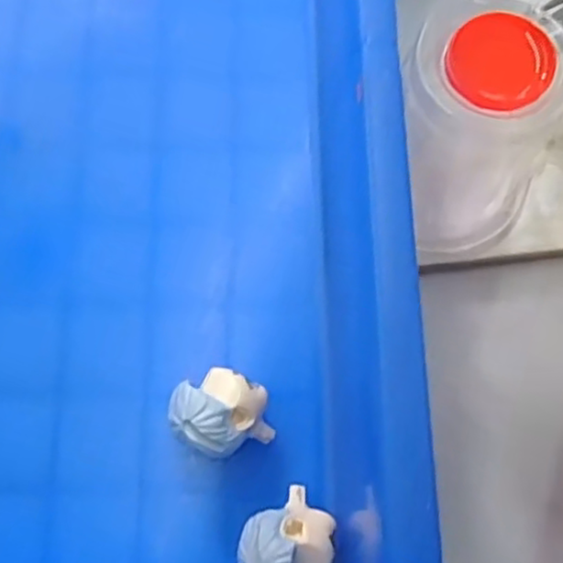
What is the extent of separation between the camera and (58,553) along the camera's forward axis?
18.9 centimetres

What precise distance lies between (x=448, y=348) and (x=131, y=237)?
0.354ft

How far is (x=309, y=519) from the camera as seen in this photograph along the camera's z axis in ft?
0.594

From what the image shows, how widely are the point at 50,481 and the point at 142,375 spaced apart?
0.041 m

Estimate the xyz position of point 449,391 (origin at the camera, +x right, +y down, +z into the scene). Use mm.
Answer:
(51, 33, 210)

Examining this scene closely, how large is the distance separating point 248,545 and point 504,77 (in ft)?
0.441

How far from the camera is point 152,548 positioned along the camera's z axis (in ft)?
0.621

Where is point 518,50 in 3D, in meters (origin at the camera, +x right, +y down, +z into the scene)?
(0.057, -0.057, 0.163)

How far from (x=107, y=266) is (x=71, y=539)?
8.2cm

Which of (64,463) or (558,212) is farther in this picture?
(558,212)

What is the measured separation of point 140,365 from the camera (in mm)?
204

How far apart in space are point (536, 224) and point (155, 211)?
4.87 inches

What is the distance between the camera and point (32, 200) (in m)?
0.213

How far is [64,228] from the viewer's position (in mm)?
212

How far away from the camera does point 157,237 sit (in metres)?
0.215

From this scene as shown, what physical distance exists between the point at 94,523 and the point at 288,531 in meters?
0.057

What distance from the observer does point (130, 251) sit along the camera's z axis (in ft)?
0.700

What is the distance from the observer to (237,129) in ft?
0.741

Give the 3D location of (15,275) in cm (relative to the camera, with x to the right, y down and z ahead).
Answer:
(-8.7, -0.2, 20.7)
